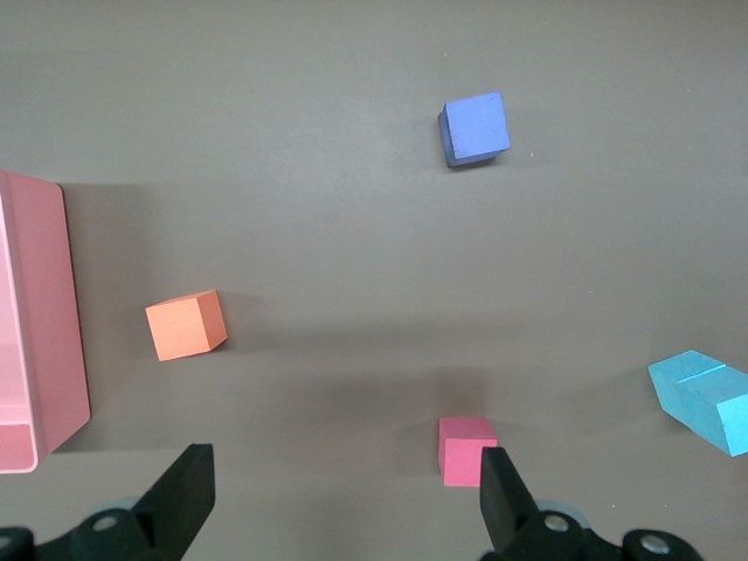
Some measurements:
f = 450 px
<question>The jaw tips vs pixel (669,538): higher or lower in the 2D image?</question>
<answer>higher</answer>
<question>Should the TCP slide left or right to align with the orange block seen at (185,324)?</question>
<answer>left</answer>
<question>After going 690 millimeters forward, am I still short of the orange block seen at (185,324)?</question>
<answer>nope</answer>
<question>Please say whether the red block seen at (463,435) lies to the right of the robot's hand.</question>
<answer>yep</answer>
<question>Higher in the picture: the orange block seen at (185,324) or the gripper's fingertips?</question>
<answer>the orange block seen at (185,324)</answer>
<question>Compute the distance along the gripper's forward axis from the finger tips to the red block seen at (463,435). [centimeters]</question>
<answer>34.9 centimeters</answer>
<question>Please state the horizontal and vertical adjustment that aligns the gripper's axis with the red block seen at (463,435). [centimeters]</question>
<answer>right: 10.9 centimeters and down: 14.2 centimeters</answer>
